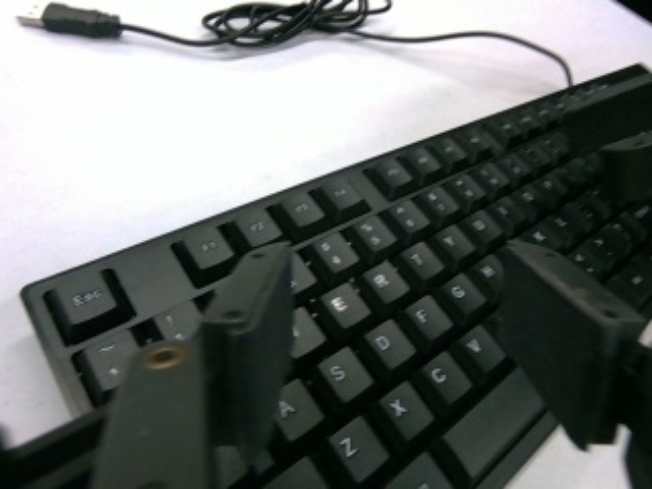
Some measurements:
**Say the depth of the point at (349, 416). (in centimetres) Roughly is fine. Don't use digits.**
Thirteen centimetres

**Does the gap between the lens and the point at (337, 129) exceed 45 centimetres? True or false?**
False

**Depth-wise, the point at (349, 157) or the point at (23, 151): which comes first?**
The point at (23, 151)

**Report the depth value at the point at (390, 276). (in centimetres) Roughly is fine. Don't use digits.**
Sixteen centimetres

